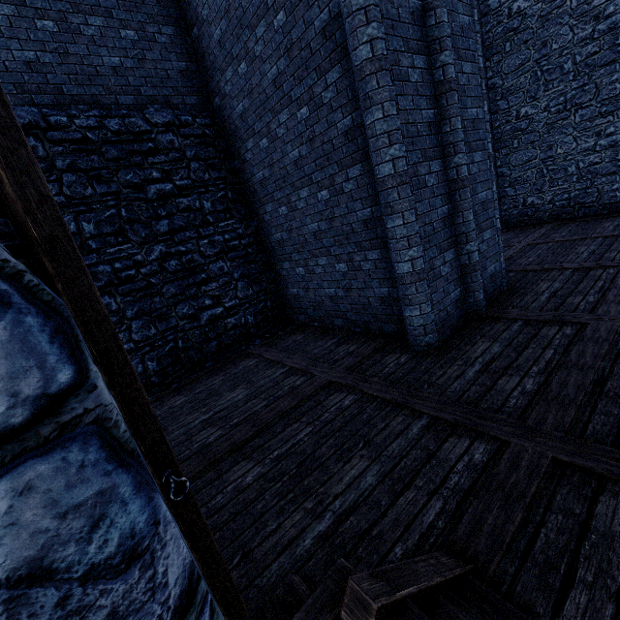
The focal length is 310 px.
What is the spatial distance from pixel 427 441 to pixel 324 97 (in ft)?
18.2

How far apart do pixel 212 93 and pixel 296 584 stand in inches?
377

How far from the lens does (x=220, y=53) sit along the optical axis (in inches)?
276

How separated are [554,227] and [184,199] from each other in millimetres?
12708

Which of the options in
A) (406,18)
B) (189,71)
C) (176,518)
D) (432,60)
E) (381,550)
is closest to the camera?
(176,518)

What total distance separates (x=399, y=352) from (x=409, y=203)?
8.16 feet

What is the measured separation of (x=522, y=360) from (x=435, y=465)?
2.27m

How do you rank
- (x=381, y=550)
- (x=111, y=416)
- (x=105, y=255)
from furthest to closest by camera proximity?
(x=105, y=255)
(x=381, y=550)
(x=111, y=416)

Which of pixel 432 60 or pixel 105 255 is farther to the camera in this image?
pixel 105 255

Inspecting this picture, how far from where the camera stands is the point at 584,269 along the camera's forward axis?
678 centimetres

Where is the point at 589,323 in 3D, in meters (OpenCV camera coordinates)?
(4.22, 0.20, 4.68)

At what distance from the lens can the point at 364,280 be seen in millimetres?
6230

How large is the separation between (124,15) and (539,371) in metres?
10.5

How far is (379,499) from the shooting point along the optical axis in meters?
2.85

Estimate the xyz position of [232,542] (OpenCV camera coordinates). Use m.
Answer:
(-0.70, 2.13, 2.84)

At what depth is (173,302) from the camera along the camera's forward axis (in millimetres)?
7082

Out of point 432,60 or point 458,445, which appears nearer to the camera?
point 458,445

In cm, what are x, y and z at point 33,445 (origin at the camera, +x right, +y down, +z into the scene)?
(-74, 36, 83)

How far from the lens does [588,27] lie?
10.1 meters

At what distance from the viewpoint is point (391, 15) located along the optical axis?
425 cm

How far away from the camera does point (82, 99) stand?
21.1 ft

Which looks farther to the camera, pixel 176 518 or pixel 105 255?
pixel 105 255

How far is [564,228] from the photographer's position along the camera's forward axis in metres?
10.9
